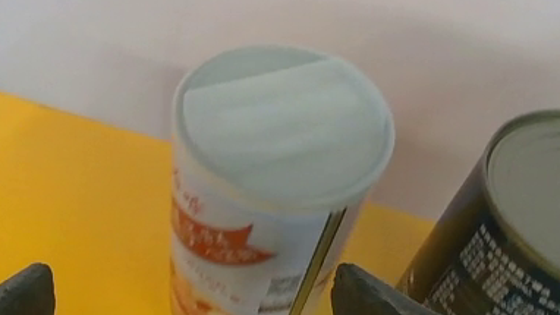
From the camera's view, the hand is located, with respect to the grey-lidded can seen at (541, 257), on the left.
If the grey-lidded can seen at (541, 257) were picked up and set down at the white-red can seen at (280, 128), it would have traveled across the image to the left.
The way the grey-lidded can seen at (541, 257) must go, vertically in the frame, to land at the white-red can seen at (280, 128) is up.
